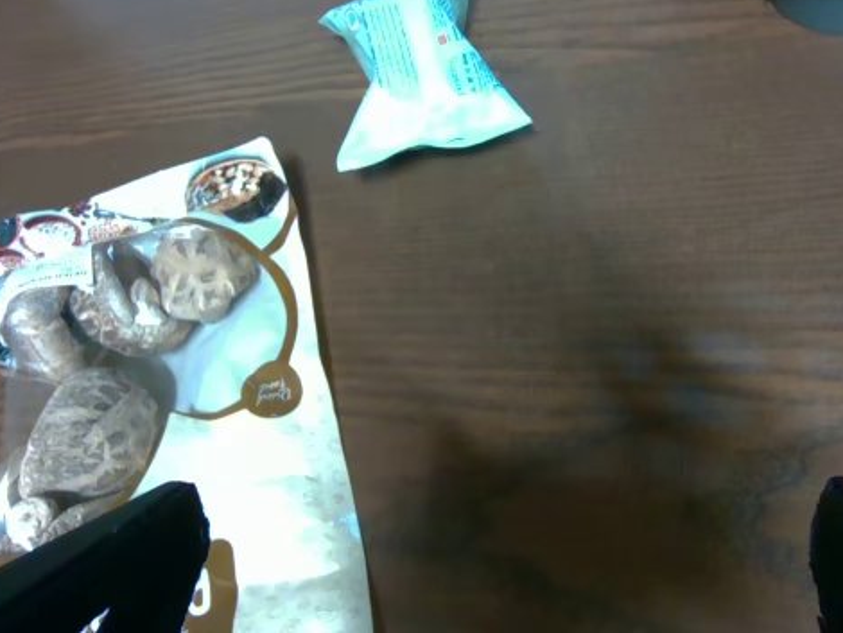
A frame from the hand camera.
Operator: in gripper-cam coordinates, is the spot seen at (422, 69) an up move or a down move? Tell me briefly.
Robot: Up, in the camera frame.
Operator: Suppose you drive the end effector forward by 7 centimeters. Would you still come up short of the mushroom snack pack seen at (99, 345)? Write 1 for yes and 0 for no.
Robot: 1
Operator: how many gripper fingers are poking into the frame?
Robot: Two dark gripper fingers are visible, one at each side.
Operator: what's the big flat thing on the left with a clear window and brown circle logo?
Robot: a bag of dried mushrooms, by the look of it
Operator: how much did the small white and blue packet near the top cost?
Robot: can't tell from the photo
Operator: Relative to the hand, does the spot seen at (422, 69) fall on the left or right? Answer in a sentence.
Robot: That's left.
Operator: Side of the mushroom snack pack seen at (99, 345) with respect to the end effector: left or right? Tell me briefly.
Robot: Left, no doubt.
